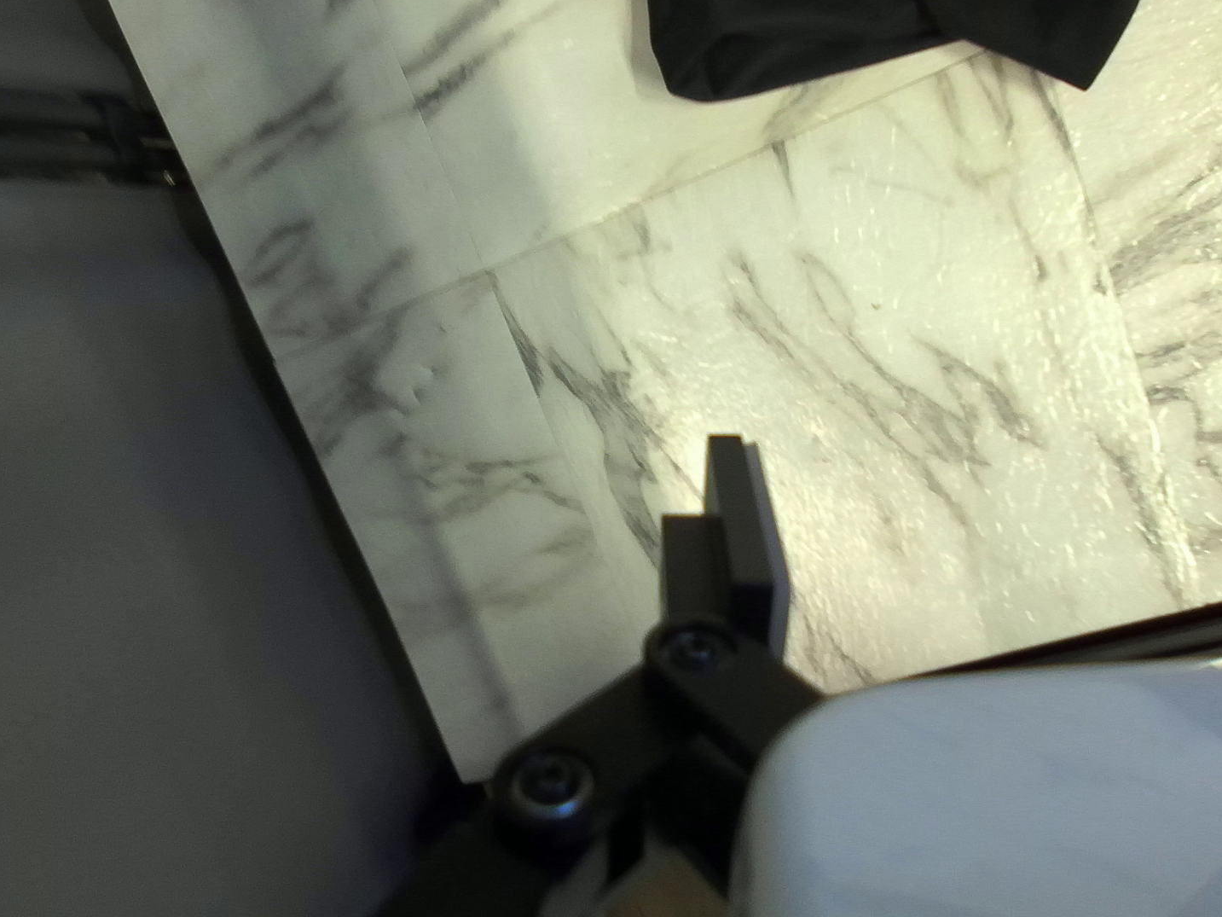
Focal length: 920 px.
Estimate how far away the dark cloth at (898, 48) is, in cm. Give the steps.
Actual size ≈ 21.1 cm
Edge pixels: (653, 48), (1113, 48)
Size in pixels = 1113 - 653 = 460 px
Distance from the camera = focal length × actual size / size in pixels = 920 × 21.1 / 460 = 42.2 cm
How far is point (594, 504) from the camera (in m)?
0.55
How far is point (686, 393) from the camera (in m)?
0.52
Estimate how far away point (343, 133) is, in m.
0.53
